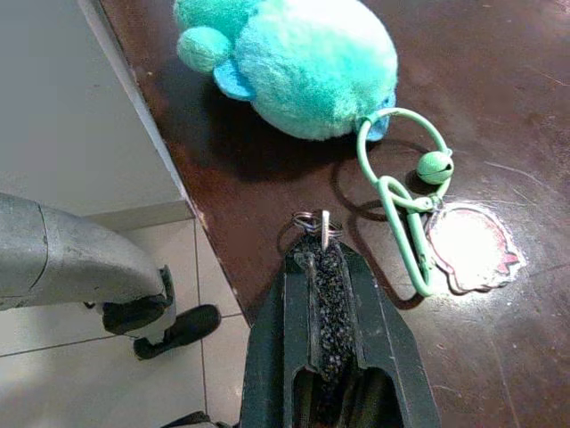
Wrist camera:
The plush keychain near (294, 67) lies at roughly 12.7 centimetres from the camera.
The plush keychain near (294, 67) lies at a distance from the red tag near (471, 247) of about 9.5 centimetres.
Between pixel (548, 63) and the red tag near (471, 247), the object deeper in the scene is pixel (548, 63).
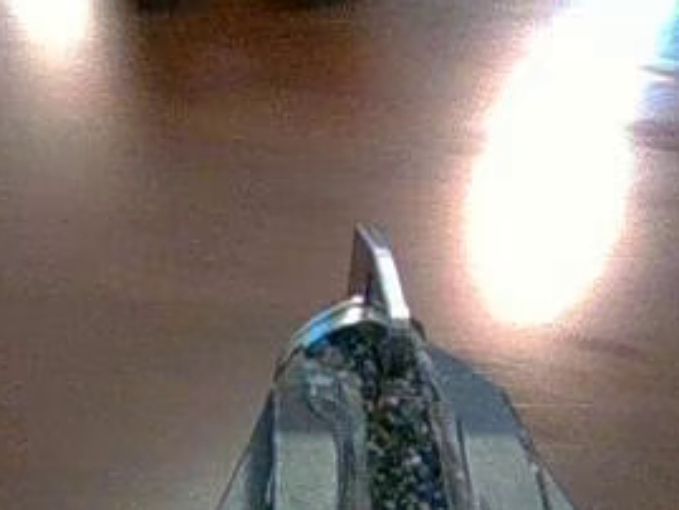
The keys near (372, 261) lies at roughly 13.0 centimetres from the camera.
The keys near (372, 261) lies at a distance from pixel (374, 354) of about 3.4 centimetres.
Between pixel (347, 387) and pixel (533, 54), the object deeper in the scene is pixel (533, 54).
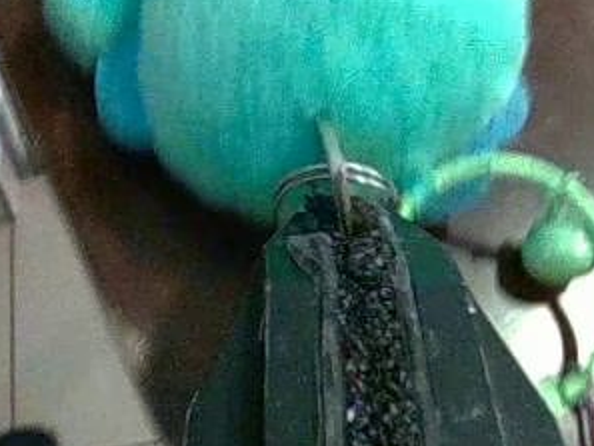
Pixel (295, 293) lies at roughly 8.4 centimetres from the camera.
Pixel (445, 85) lies at a distance from pixel (187, 89) of about 4.0 centimetres.
Between pixel (419, 45) and pixel (457, 443), the object deeper in the scene is pixel (419, 45).
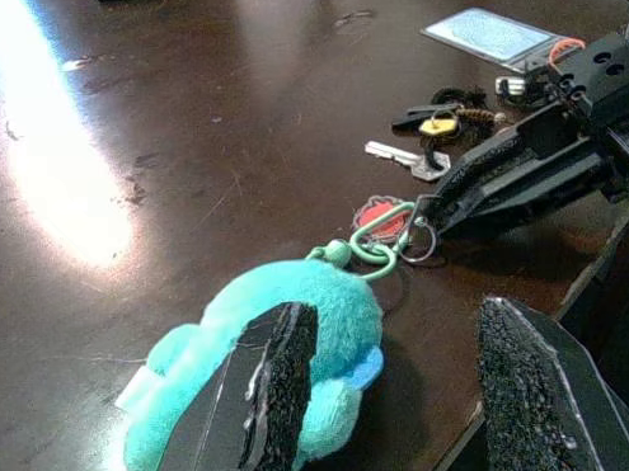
The turquoise plush toy near (338, 315) lies at roughly 17.2 centimetres from the camera.
Pixel (529, 165) lies at a distance from the turquoise plush toy near (338, 315) of about 10.7 centimetres.
Between pixel (492, 80) and pixel (230, 411), the object deeper in the scene is pixel (492, 80).
